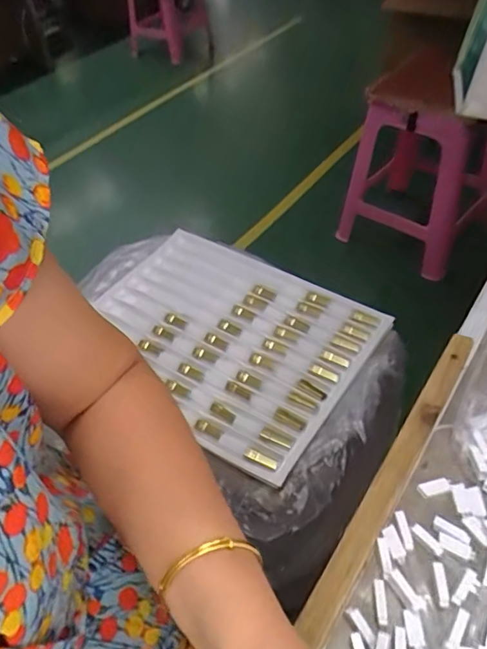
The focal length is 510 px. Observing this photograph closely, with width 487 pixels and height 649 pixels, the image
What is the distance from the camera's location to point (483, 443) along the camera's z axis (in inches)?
15.43

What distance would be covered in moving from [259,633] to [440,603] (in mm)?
154

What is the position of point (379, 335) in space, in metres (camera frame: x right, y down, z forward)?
(0.198, 0.016, 0.742)

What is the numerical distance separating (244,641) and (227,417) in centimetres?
41.1

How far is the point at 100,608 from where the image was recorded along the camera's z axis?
35.5 cm

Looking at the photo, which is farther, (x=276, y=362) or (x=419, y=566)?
(x=276, y=362)

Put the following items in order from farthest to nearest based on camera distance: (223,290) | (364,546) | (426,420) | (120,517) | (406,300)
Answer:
1. (406,300)
2. (223,290)
3. (426,420)
4. (364,546)
5. (120,517)

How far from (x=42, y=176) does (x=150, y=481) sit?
0.589ft

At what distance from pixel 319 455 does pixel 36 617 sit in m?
0.425

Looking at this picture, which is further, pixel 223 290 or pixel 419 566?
pixel 223 290

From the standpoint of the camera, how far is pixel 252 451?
1.995 feet

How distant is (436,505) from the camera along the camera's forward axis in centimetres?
37.3

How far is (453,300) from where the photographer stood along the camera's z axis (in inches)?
60.16

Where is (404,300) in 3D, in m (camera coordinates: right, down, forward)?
(0.516, -0.078, 1.635)

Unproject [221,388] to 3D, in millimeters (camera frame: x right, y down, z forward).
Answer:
(-29, 85, 679)

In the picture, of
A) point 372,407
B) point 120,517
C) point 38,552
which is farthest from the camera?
point 372,407

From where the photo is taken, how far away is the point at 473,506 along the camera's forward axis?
0.368 meters

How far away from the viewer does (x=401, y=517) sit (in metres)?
0.360

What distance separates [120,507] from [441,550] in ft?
0.711

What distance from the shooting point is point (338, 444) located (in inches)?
24.36

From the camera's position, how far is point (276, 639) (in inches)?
9.15

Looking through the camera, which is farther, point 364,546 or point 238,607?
point 364,546

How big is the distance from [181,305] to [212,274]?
0.094m
